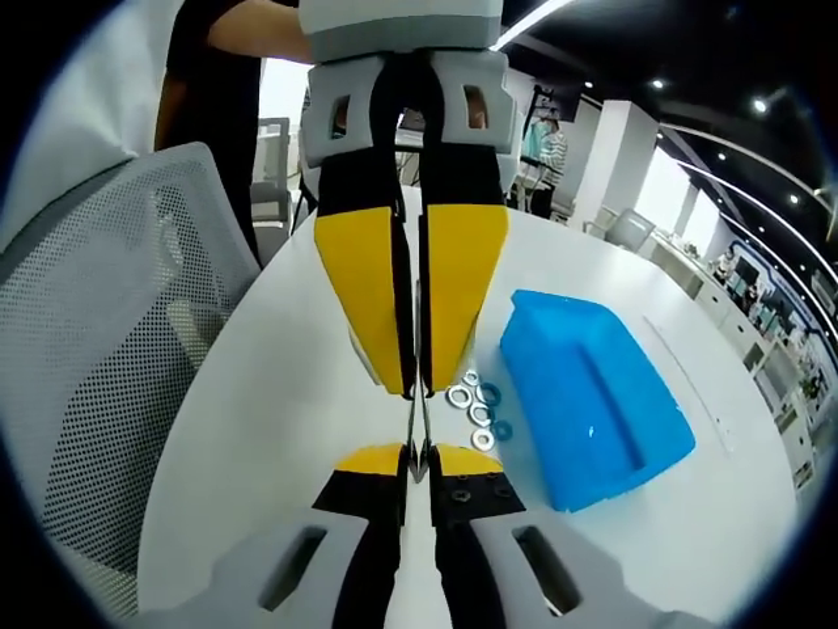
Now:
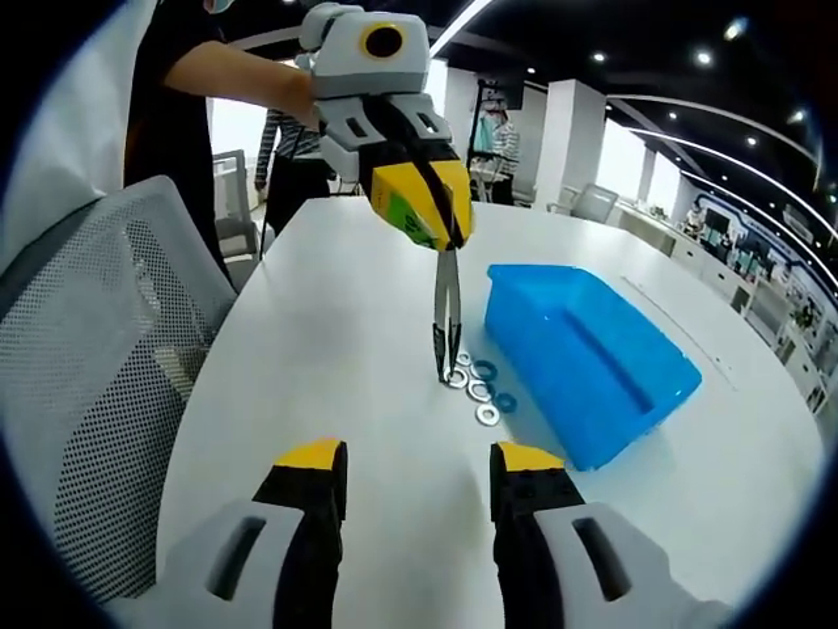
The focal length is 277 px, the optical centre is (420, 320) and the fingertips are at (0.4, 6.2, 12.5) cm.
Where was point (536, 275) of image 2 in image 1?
[559, 307]
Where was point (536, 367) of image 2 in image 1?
[538, 401]
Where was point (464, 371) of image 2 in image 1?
[469, 391]
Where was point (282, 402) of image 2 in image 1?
[288, 393]
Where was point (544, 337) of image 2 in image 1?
[553, 372]
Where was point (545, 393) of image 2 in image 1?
[542, 429]
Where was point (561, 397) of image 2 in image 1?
[556, 436]
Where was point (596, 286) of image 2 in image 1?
[615, 327]
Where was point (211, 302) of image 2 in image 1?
[233, 273]
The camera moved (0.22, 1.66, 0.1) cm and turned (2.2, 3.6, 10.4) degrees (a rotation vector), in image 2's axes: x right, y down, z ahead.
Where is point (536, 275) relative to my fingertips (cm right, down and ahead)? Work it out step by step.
Same point in image 1: (559, 307)
Lens distortion: small
With the camera's turn undone = (559, 307) rotated by (-2.2, -3.6, -10.4) degrees = (534, 295)
Disparity in y = 295 - 275 = 20 px
Pixels from centre = 295 - 320 = -25 px
Depth = (focal length * move down - pixels from centre * move ahead) / disparity = (277 * 1.66 - (-25) * 0.1) / 20 = (459.82 - (-2.5)) / 20 = 462.32 / 20 = 23.1 cm
Right of the camera: about 10.3 cm
Down from the camera: about -4.0 cm
From the fingertips = (right, down, depth) - fingertips = (10.3, -4.0, 23.1) - (0.4, 6.2, 12.5) = (9.9, -10.2, 10.6) cm
Is that point where the fingertips would close? no
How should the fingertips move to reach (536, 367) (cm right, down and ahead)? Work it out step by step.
Same point in image 1: (538, 401)
Lens distortion: too large to triangulate
Depth: about 16.9 cm
Right of the camera: about 7.6 cm
Down from the camera: about 3.1 cm
From the fingertips = (right, down, depth) - fingertips = (7.6, 3.1, 16.9) - (0.4, 6.2, 12.5) = (7.2, -3.1, 4.4) cm
Is that point where the fingertips would close? no
